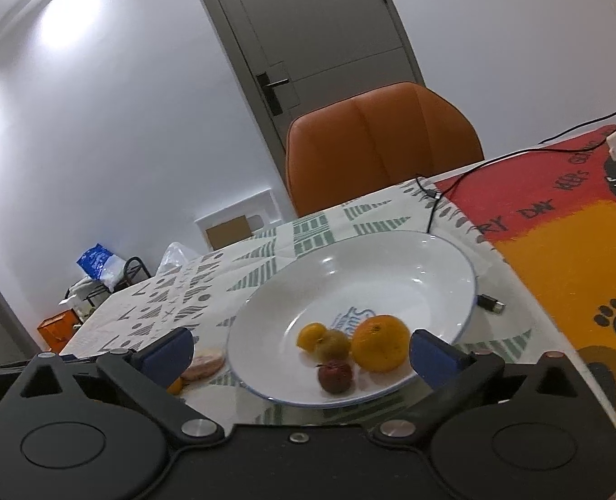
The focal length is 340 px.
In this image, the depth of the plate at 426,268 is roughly 29 cm.
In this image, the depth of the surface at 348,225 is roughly 47 cm.
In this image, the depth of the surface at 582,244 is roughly 25 cm.
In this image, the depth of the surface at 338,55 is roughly 150 cm.
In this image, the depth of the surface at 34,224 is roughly 181 cm.
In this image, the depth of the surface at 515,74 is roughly 80 cm.
